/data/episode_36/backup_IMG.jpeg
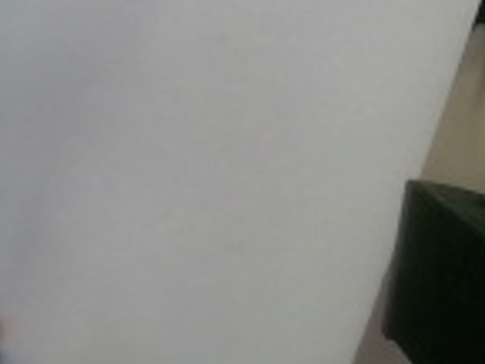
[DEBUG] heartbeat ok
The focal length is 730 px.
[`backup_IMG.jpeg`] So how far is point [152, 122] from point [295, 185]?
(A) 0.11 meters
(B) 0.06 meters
(B) 0.06 meters
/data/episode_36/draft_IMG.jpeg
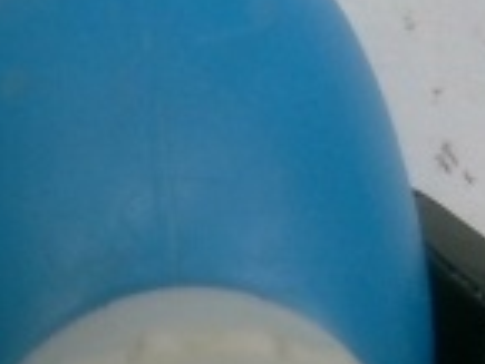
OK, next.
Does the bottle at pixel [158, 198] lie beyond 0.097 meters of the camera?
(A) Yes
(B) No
(B) No
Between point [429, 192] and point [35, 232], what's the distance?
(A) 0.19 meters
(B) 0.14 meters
(A) 0.19 meters
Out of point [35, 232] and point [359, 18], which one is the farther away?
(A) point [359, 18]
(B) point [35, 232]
(A) point [359, 18]
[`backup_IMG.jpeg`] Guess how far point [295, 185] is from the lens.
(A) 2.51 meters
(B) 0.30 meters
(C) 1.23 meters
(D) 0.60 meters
(B) 0.30 meters
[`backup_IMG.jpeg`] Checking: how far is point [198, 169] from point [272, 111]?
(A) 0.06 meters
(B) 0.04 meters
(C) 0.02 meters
(B) 0.04 meters
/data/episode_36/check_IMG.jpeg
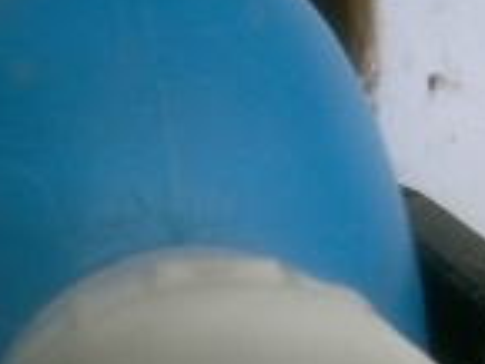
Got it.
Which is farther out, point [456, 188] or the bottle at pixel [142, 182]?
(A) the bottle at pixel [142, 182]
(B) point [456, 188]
(B) point [456, 188]
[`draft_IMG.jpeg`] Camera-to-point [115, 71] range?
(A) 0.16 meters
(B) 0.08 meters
(B) 0.08 meters
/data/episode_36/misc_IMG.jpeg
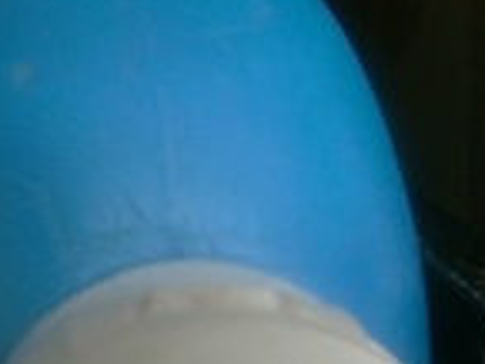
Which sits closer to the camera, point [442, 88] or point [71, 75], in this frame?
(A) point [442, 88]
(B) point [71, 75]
(B) point [71, 75]
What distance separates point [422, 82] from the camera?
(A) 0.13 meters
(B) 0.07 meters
(A) 0.13 meters
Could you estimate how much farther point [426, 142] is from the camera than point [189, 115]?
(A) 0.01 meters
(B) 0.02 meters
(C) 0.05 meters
(C) 0.05 meters
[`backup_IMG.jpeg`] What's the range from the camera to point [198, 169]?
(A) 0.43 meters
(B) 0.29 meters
(B) 0.29 meters
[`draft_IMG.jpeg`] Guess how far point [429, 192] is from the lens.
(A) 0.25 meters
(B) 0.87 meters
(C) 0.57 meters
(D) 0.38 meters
(A) 0.25 meters
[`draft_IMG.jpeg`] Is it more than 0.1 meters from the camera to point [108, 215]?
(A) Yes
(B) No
(B) No
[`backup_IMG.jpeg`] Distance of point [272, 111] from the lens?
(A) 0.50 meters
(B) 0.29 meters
(B) 0.29 meters
